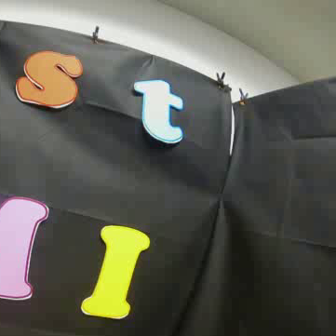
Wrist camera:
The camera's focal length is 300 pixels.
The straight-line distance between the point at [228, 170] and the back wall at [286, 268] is 43.7 cm.
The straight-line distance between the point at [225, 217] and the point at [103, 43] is 78.9 cm.
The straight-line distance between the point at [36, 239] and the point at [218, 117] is 82.5 cm.
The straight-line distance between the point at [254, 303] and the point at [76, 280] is 53.7 cm.
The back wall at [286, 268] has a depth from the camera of 80.8 cm.
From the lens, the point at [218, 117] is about 115.8 cm away.
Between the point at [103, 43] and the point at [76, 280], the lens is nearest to the point at [76, 280].
